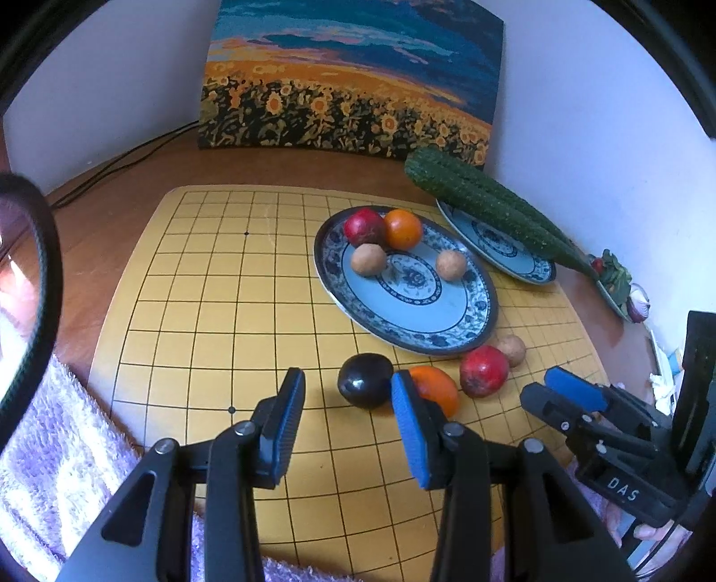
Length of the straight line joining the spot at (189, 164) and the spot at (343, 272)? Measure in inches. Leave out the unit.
9.0
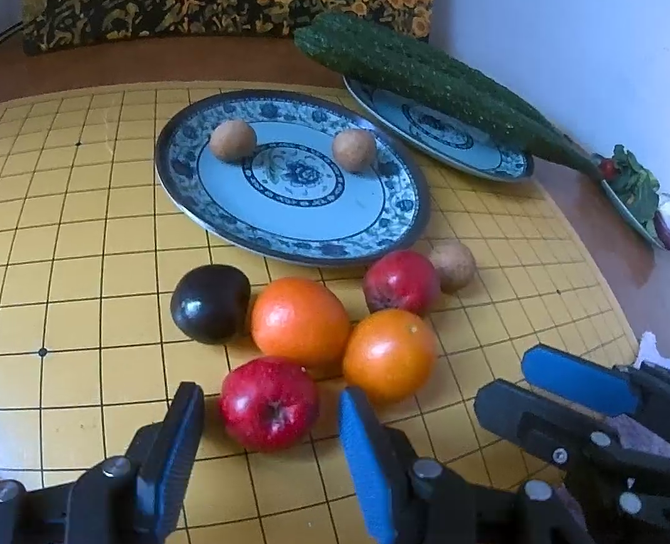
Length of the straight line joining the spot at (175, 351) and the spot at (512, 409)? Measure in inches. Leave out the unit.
4.6
